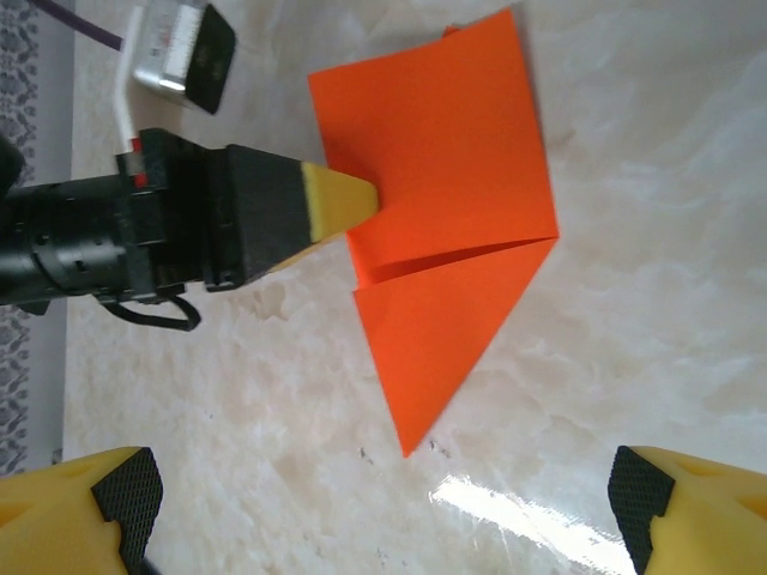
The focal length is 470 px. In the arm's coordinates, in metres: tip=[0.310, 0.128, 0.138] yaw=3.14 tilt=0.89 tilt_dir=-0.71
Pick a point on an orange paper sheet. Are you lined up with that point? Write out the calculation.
Orange paper sheet: at (433, 122)
Where the gripper would land, going straight down: (600, 399)
Offset right in the image: about -0.060 m
Offset up in the image: about 0.122 m
Image right, in the arm's axes = (cos(yaw), sin(yaw)) = (cos(3.14), sin(3.14)) = (-1.000, 0.002)
Image up, in the arm's axes = (-sin(yaw), cos(yaw)) = (-0.002, -1.000)
Move = offset right * image right + offset up * image up = -0.060 * (-1.000, 0.002) + 0.122 * (-0.002, -1.000) = (0.060, -0.122) m
Target = tip + move = (0.310, 0.128) + (0.060, -0.122) = (0.370, 0.006) m
Distance to move = sqrt(0.060^2 + (-0.122)^2) = 0.136 m
Lined up (within 0.02 m)? 0.136 >= 0.02, so no
